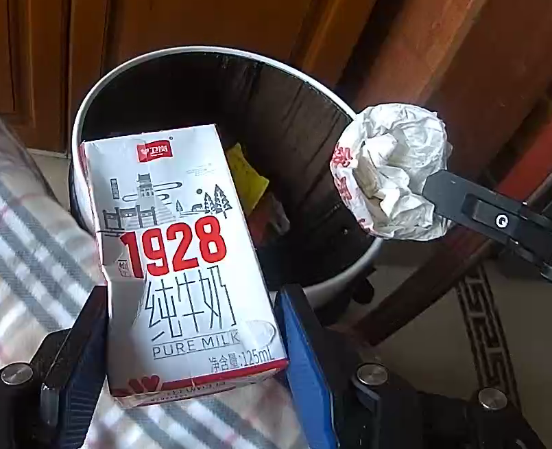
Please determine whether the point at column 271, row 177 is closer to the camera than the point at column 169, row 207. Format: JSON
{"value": false}
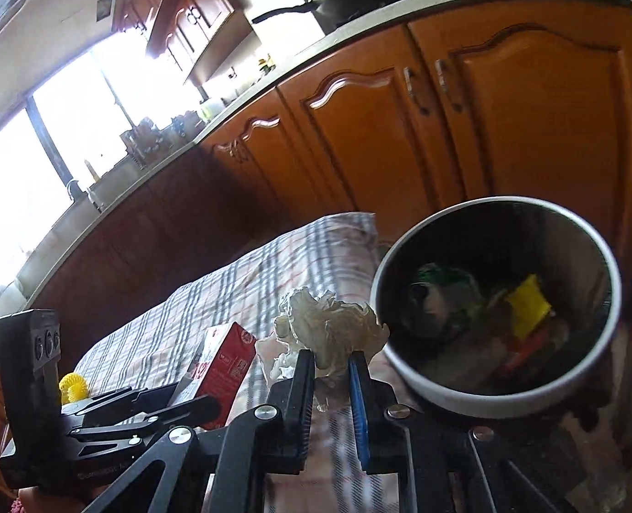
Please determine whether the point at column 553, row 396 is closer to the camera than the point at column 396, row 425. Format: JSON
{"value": false}
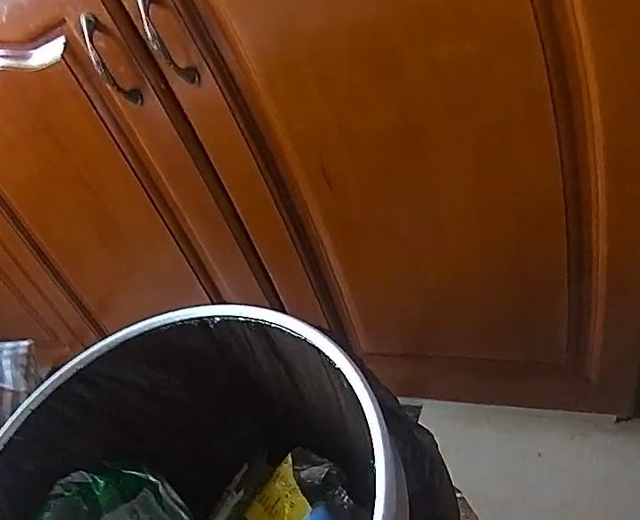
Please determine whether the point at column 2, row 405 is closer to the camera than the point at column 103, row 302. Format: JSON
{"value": true}
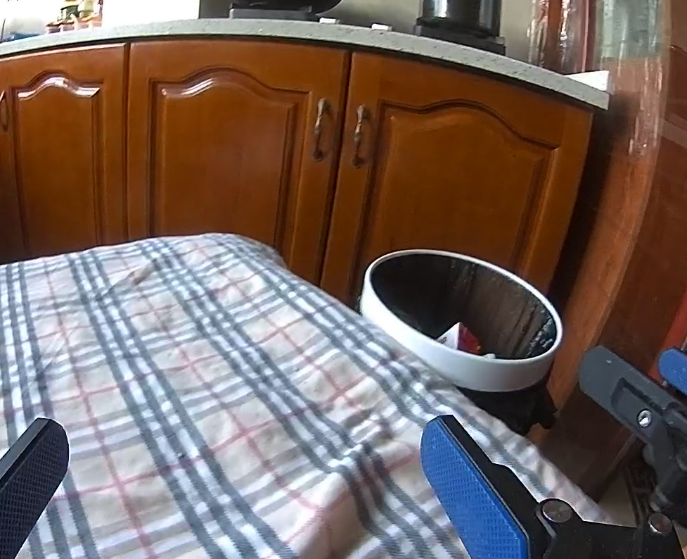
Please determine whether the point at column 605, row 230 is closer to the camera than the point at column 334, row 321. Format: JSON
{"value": false}
